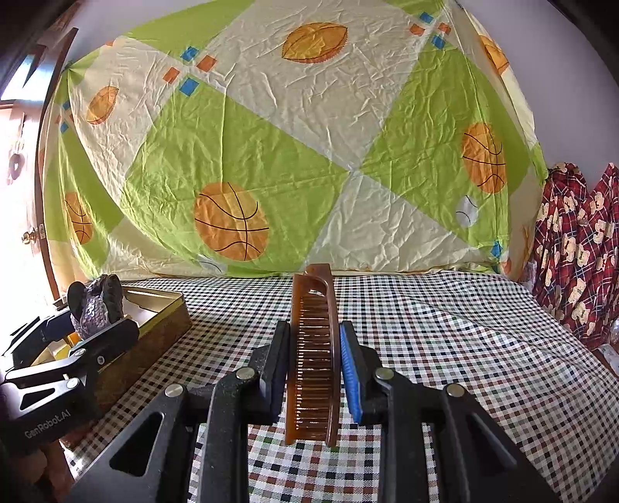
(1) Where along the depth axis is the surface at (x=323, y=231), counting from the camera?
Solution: 17.3 in
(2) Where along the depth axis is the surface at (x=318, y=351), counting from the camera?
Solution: 4.2 in
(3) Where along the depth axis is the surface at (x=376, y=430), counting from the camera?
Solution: 6.3 in
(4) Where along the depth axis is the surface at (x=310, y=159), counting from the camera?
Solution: 15.7 in
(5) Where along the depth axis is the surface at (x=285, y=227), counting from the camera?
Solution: 17.2 in
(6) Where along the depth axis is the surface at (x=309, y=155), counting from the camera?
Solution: 15.6 in
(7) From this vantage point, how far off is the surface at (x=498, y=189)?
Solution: 15.1 in
